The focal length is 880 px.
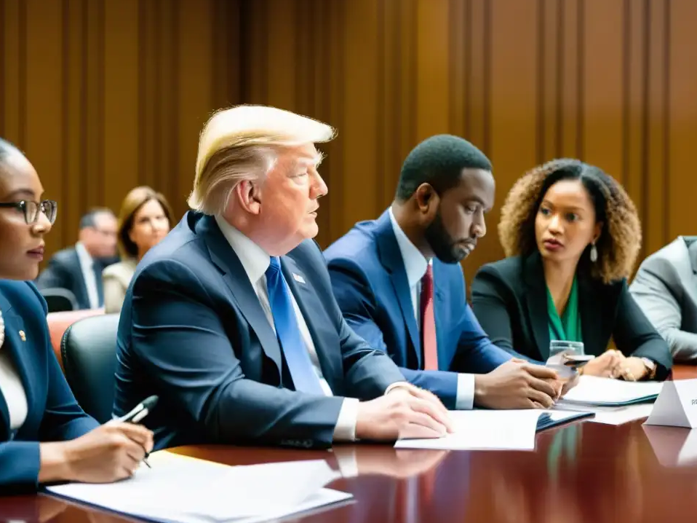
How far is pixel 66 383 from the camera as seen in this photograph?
1716 millimetres

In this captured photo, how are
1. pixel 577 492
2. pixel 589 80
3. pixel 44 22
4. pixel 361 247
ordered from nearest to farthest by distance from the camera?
1. pixel 577 492
2. pixel 361 247
3. pixel 589 80
4. pixel 44 22

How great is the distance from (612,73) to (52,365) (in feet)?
14.3

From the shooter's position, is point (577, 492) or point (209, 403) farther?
point (209, 403)

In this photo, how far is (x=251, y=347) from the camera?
1.72 meters

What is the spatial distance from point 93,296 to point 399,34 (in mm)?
2978

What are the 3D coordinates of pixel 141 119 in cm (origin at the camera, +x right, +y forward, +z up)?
(-163, 690, 111)

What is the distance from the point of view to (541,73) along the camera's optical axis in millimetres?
5385

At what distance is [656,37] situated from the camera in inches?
201

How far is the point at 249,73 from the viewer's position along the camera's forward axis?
21.8 feet

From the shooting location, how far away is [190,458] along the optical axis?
1.45 m

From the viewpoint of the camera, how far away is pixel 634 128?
5198mm

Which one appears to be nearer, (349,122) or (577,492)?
(577,492)

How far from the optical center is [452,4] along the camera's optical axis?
218 inches

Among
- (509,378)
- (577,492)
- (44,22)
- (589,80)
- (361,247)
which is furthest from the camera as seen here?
(44,22)

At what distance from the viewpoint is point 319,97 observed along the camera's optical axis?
20.3ft

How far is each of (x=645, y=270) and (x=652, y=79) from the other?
1843 mm

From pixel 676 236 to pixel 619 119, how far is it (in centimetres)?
77

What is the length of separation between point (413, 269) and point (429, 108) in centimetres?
316

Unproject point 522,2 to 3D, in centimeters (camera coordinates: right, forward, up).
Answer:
(107, 540, 159)

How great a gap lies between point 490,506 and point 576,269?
90.4 inches

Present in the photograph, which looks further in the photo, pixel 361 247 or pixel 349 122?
pixel 349 122

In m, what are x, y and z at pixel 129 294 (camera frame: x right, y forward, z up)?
(-0.43, 1.72, -0.06)
